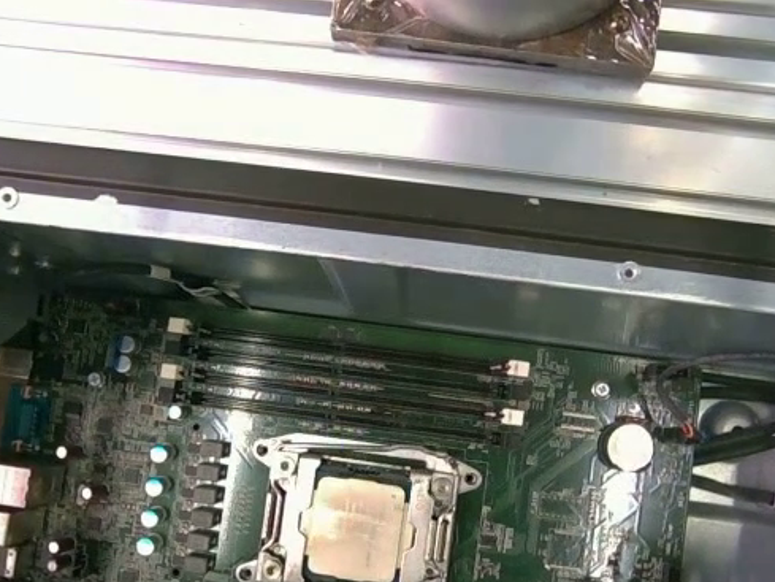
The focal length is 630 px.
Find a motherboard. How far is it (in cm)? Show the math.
Position in the image: (271, 471)
Endpoints: (32, 526), (685, 526)
Span in the image = 685 - 32 = 653 px
Real span ~ 29.7 cm
Distance = focal length * real span / span in the image = 630 * 29.7 / 653 = 28.7 cm
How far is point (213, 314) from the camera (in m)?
0.292
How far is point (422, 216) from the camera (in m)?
0.137
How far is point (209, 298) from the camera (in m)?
0.284
